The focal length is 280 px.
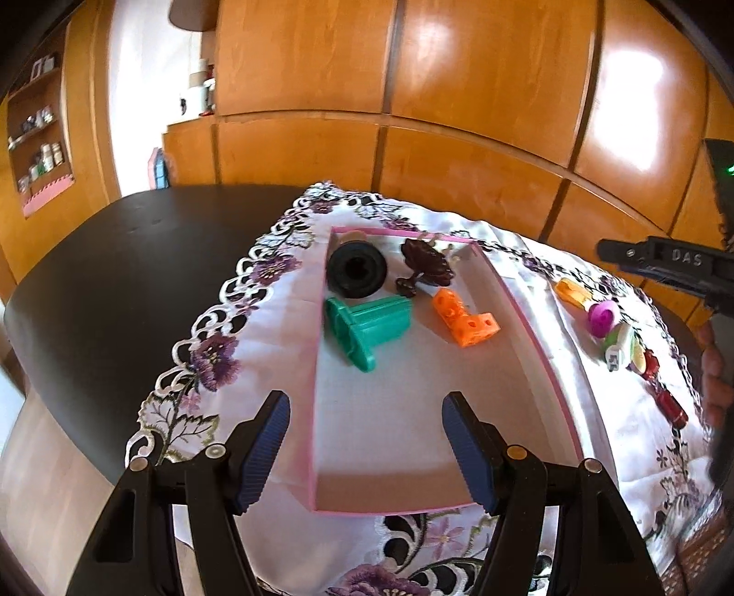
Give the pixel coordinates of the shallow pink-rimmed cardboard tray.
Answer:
(528, 321)

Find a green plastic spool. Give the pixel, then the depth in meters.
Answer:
[365, 328], 0.210 meters

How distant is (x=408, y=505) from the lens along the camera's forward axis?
0.149m

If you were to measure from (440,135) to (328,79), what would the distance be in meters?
0.242

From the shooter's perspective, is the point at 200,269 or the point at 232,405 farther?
the point at 200,269

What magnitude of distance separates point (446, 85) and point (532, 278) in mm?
375

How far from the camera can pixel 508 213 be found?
0.507 m

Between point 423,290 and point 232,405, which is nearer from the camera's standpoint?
point 232,405

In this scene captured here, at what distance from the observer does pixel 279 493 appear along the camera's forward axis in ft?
0.488

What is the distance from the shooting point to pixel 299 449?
17.2cm

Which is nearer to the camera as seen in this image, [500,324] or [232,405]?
[232,405]

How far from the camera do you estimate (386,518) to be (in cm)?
14.8

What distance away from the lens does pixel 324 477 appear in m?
0.159

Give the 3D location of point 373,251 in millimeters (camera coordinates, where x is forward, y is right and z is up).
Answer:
(258, 8, 64)

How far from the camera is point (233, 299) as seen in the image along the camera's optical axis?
0.272 meters

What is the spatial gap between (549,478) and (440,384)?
156mm

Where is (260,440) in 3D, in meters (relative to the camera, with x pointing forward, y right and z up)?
(0.082, -0.034, -0.039)

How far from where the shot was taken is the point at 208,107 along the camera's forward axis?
0.507 m

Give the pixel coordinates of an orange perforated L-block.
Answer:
(464, 318)

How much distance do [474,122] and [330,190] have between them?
0.311m

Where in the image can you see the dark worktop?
(115, 275)
